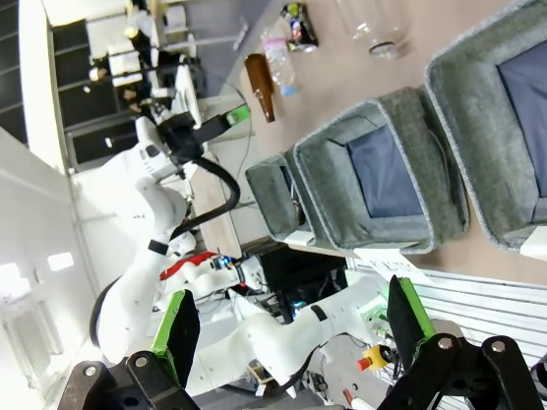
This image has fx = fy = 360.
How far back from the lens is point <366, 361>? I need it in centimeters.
103.4 centimeters.

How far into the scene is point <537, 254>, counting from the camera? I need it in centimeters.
28.6 centimeters.

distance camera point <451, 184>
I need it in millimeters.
454 millimeters.

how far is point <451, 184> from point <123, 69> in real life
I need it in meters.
4.542 meters.

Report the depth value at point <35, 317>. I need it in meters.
2.563 meters.

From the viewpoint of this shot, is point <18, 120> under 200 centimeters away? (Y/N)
N.

